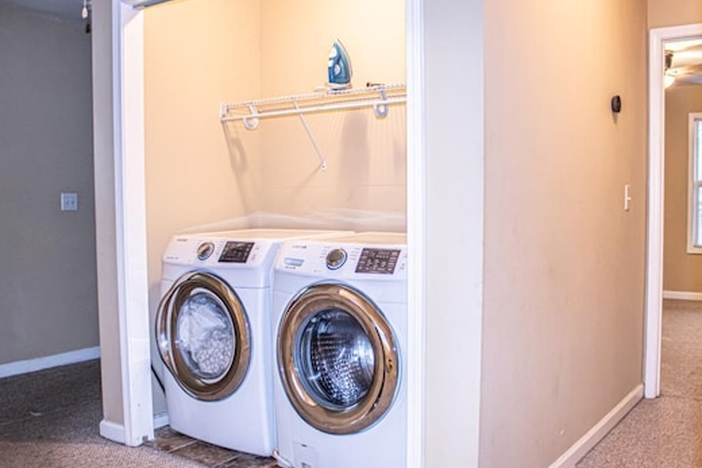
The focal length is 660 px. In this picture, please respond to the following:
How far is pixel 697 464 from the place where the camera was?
2.65m

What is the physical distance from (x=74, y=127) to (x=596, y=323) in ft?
11.3

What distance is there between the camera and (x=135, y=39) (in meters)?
2.83

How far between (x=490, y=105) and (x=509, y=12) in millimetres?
333

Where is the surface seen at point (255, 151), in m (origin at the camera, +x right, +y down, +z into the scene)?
(-0.51, -0.44, 3.57)

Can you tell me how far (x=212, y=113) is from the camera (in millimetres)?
3334

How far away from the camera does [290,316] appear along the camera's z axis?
250 centimetres

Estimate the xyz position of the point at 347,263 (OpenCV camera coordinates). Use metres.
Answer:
(-0.01, 0.11, 2.36)

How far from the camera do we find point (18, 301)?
4124mm

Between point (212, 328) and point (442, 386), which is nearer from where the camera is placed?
point (442, 386)

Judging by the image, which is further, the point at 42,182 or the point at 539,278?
the point at 42,182

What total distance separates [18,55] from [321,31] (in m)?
2.07

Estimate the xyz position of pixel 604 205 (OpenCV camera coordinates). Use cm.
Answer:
(111, -12, 290)

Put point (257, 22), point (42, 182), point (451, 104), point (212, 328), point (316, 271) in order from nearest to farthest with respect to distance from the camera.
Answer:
point (451, 104), point (316, 271), point (212, 328), point (257, 22), point (42, 182)

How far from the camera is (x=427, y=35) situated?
1.99 metres

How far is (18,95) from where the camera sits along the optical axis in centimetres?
412

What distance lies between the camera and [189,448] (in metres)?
2.84

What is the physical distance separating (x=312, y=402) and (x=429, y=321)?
26.8 inches

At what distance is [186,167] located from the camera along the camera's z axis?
322 centimetres

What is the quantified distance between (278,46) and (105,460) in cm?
217

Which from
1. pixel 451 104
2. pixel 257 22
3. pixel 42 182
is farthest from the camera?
pixel 42 182

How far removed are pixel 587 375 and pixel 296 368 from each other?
4.08ft

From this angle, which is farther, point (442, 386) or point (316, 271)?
point (316, 271)
